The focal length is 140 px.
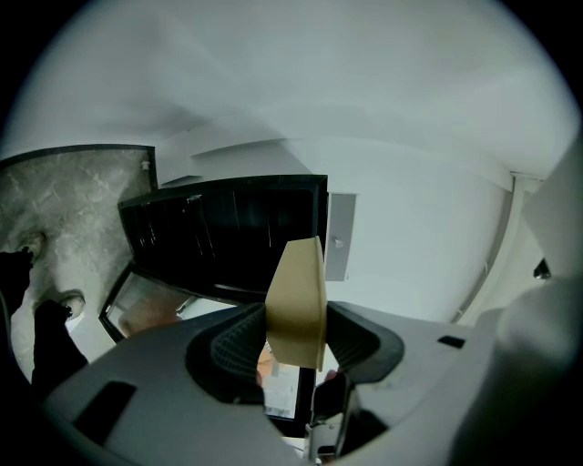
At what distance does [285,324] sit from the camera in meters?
0.09

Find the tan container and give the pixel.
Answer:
[299, 297]

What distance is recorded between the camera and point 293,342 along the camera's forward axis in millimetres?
85

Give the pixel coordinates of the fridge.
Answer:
[228,228]

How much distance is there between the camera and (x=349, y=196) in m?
0.30
